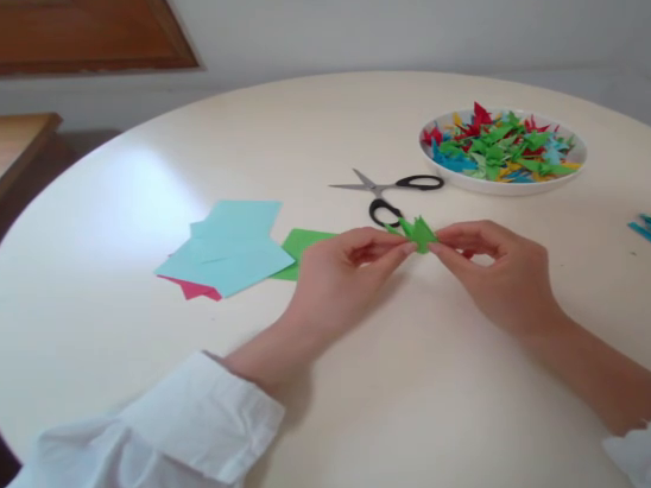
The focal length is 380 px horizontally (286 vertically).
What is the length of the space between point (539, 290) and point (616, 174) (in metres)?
0.289

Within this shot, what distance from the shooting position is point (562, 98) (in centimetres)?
53.9

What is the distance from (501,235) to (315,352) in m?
0.160

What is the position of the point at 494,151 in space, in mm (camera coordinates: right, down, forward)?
(180, -132, 370)

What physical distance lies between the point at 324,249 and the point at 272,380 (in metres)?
0.109

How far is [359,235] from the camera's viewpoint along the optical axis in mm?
278

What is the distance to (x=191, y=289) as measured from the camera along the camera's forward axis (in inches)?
14.28

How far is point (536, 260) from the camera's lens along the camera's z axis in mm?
235

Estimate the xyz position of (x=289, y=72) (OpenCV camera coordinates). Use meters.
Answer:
(-0.070, -0.464, 0.769)

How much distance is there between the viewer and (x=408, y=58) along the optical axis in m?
0.706

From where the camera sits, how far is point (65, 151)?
71.0 centimetres

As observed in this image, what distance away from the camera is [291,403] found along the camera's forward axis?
0.260 metres

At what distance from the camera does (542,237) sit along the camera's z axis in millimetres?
347

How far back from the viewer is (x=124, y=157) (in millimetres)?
530

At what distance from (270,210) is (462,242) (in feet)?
0.720

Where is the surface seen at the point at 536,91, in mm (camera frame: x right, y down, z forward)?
(355, -347, 563)
